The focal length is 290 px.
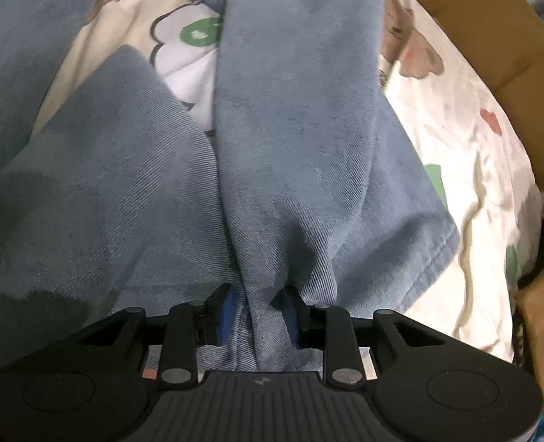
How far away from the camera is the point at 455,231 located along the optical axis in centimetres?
19.9

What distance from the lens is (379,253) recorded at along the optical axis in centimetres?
17.0

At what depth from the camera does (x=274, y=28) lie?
0.563 feet

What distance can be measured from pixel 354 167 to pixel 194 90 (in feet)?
0.359

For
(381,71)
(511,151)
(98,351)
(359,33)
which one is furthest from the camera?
(511,151)

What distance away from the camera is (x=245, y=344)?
0.417 feet

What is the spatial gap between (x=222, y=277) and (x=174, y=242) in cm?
2.9

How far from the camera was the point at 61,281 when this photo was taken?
109 mm

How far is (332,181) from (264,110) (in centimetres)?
5.4

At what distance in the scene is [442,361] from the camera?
5.6 centimetres

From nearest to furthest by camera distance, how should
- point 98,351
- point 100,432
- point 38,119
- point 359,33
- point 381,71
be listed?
point 100,432
point 98,351
point 38,119
point 359,33
point 381,71

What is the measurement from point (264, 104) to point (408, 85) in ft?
0.662

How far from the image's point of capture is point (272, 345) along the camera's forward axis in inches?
4.97

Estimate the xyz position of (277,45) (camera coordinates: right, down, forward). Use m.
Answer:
(0.004, -0.114, 0.167)

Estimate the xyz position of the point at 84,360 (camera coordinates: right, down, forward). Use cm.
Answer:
(-4.4, 3.3, 5.3)

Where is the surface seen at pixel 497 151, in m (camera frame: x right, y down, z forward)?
(0.327, -0.100, 0.323)

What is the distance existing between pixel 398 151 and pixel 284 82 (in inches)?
3.77

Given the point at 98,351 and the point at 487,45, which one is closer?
the point at 98,351

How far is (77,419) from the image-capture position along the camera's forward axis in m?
0.036

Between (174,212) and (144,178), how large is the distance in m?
0.022

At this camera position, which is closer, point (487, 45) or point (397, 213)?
point (397, 213)

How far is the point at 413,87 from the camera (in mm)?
269
